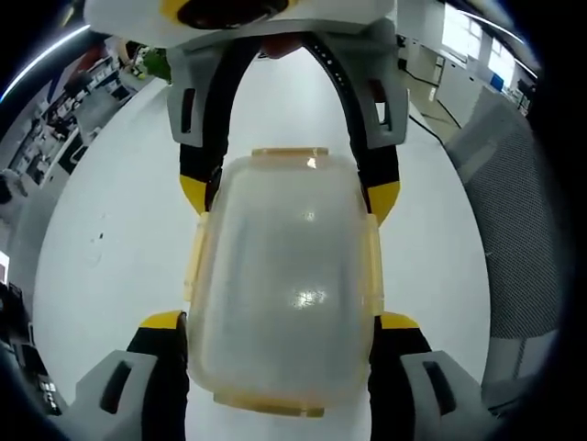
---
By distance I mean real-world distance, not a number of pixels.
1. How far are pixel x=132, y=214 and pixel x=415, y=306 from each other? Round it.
Just about 39 cm.
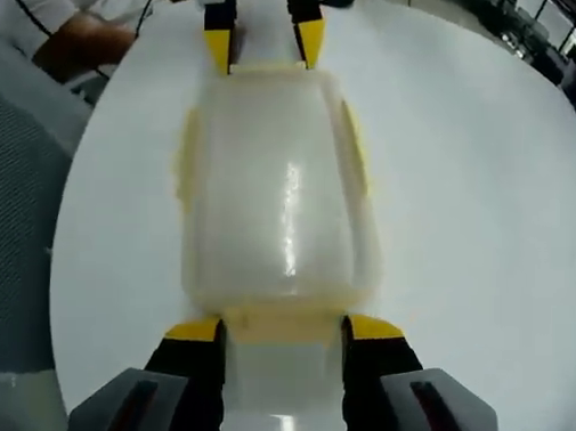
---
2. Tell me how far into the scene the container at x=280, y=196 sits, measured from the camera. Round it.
Looks like 15 cm.
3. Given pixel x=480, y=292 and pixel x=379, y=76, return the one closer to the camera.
Pixel x=480, y=292, by the look of it.
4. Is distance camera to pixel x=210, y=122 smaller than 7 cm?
No.
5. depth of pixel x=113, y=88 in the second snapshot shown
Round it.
Depth: 18 cm.
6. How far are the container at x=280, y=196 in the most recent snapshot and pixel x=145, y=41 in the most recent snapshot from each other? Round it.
Straight line: 29 cm.
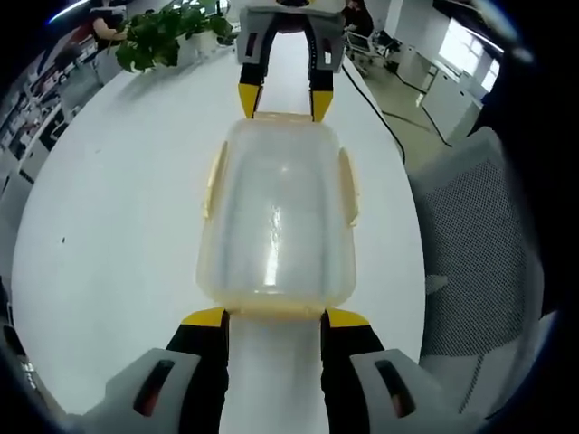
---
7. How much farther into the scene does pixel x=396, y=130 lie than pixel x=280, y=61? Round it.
Depth difference is 116 cm.
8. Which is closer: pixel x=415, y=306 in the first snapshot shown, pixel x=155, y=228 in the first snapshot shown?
I'd say pixel x=415, y=306 in the first snapshot shown.
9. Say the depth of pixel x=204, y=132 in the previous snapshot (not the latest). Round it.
Maybe 16 cm.
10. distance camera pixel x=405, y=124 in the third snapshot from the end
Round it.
Approximately 7 cm.
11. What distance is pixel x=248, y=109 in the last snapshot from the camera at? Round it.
Maybe 17 cm.
